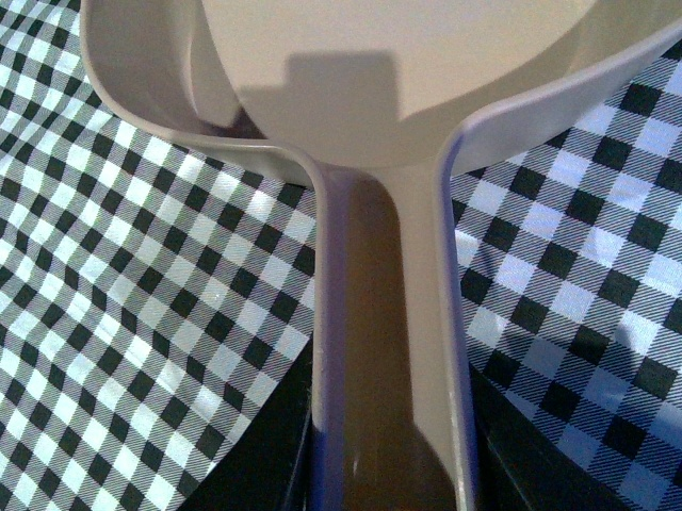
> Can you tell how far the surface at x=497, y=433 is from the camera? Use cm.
7.5 centimetres
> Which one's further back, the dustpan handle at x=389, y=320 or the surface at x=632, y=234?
the surface at x=632, y=234
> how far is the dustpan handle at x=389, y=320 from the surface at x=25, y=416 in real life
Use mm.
196 millimetres
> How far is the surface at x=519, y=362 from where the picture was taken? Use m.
0.142 metres
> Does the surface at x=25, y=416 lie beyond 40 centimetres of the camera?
nope
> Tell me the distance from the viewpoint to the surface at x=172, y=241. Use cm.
18.8 centimetres
